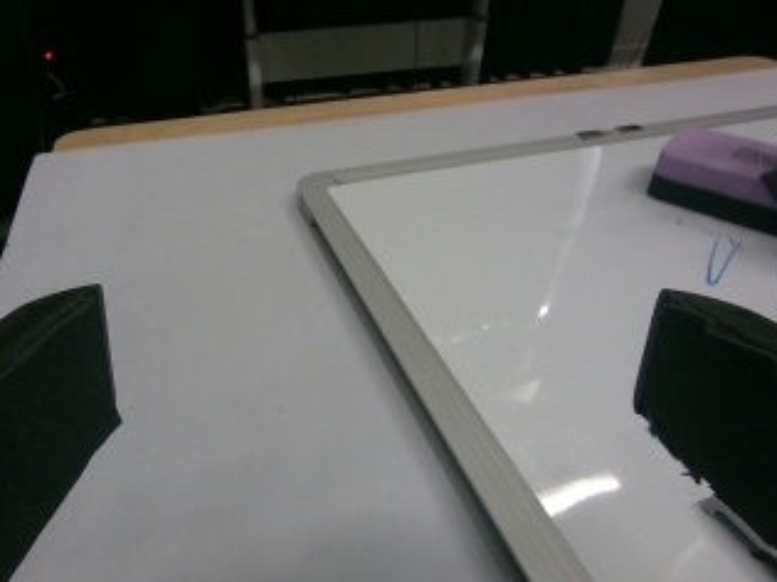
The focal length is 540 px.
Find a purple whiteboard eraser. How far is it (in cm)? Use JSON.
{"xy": [714, 163], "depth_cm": 28.4}
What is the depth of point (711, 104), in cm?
45.0
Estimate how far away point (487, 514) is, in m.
0.161
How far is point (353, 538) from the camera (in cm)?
16.4
